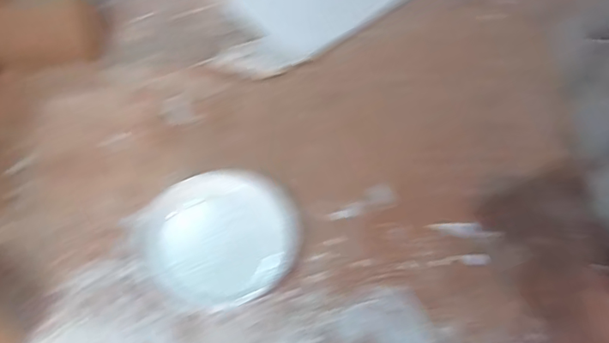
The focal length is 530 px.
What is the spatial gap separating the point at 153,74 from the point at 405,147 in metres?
0.393

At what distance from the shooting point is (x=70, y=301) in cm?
62.2

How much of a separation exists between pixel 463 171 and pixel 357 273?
228mm

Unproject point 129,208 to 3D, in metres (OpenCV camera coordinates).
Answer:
(-0.230, 0.049, 0.701)

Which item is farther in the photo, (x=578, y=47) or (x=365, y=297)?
(x=578, y=47)

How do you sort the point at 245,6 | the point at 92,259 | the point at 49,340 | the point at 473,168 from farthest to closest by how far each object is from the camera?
1. the point at 245,6
2. the point at 473,168
3. the point at 92,259
4. the point at 49,340

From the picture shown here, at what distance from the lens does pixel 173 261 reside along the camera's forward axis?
60.6cm

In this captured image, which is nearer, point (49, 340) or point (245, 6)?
point (49, 340)

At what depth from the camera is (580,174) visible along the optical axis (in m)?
0.704

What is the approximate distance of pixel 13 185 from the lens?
70.1cm

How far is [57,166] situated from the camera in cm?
72.4

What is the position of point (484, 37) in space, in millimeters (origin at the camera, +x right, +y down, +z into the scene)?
(278, -207, 825)

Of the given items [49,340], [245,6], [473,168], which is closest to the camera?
[49,340]

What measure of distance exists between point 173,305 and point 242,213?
12.9 centimetres

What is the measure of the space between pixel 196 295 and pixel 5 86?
44.0 centimetres

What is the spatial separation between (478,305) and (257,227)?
10.98 inches

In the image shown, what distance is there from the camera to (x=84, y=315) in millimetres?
613

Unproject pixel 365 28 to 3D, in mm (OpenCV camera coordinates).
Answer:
(99, -231, 864)

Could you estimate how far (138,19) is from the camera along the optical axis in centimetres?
85.4

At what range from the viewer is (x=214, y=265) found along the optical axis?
0.619m

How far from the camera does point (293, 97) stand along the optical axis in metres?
0.818

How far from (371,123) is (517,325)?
34.7 cm

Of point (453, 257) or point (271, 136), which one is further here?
point (271, 136)
